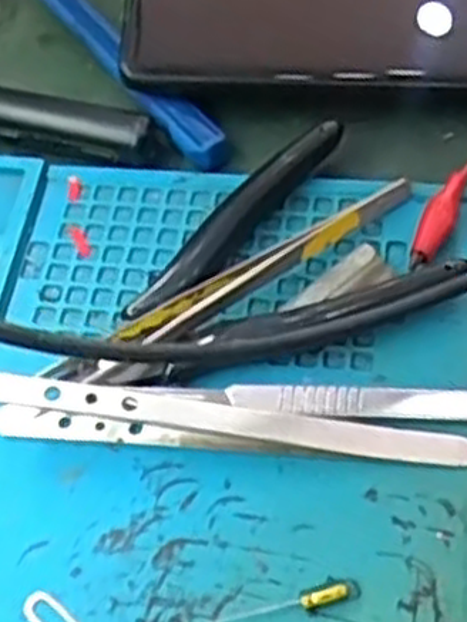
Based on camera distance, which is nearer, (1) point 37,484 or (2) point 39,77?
(1) point 37,484

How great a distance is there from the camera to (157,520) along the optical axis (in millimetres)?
254

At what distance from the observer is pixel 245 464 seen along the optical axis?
259mm

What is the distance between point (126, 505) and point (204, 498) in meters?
0.021

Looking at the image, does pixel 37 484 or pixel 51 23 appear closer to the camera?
pixel 37 484

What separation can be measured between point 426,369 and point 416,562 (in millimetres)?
56

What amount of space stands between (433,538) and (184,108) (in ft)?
0.542

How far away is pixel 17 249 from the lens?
1.003 ft

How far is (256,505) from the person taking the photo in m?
0.253

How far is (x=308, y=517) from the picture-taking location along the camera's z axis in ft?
0.821

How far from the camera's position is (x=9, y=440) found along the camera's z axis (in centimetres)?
26.8

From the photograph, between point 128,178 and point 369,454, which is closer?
point 369,454

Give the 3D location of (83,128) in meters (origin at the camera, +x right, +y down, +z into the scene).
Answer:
(-0.049, -0.060, 0.320)

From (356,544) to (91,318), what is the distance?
0.105 meters

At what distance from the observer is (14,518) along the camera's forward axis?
257 millimetres

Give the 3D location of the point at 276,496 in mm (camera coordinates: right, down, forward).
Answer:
(12, 50, 254)

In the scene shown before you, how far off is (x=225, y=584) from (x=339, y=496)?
0.124 feet

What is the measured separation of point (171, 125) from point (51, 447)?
4.67 inches

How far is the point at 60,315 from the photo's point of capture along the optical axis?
29.4cm

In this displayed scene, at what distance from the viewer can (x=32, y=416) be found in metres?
0.270

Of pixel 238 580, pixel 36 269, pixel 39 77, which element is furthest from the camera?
pixel 39 77

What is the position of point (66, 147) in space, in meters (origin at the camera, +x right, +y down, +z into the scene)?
(-0.055, -0.054, 0.323)

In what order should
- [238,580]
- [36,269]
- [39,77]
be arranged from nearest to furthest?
[238,580] → [36,269] → [39,77]
